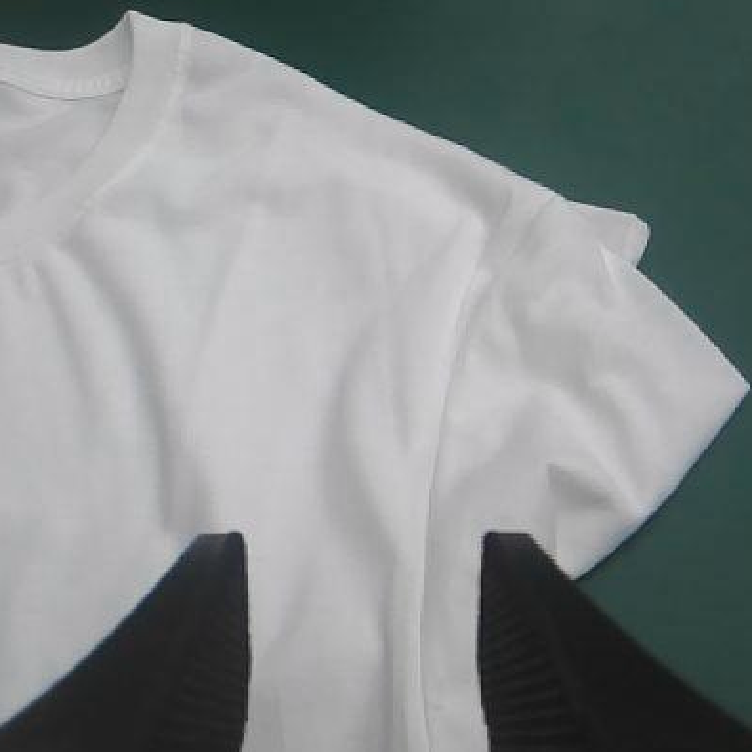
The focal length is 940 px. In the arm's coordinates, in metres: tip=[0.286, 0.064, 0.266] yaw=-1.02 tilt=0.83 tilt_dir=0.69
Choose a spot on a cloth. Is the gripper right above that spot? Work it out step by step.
Cloth: at (119, 376)
Going straight down, the gripper lands at: (429, 724)
Offset right in the picture ≈ -0.110 m
Offset up in the picture ≈ 0.118 m
Picture right, in the arm's axes = (cos(yaw), sin(yaw)) = (cos(-1.02), sin(-1.02)) = (0.523, -0.852)
Picture up, in the arm's axes = (-sin(yaw), cos(yaw)) = (0.852, 0.523)
Move = offset right * picture right + offset up * picture up = -0.110 * (0.523, -0.852) + 0.118 * (0.852, 0.523) = (0.043, 0.155) m
Goal = tip + move = (0.286, 0.064) + (0.043, 0.155) = (0.329, 0.219) m
Distance to move = sqrt(0.043^2 + 0.155^2) = 0.161 m
Lined up (within 0.02 m)? 0.161 >= 0.02, so no
